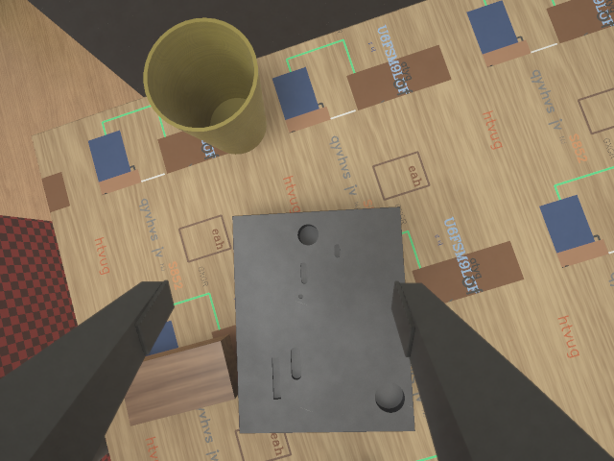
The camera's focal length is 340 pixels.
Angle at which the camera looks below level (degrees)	84
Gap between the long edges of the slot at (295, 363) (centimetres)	1
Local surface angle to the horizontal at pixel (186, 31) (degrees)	82
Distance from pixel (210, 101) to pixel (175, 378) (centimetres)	28
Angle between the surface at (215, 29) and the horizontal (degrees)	82
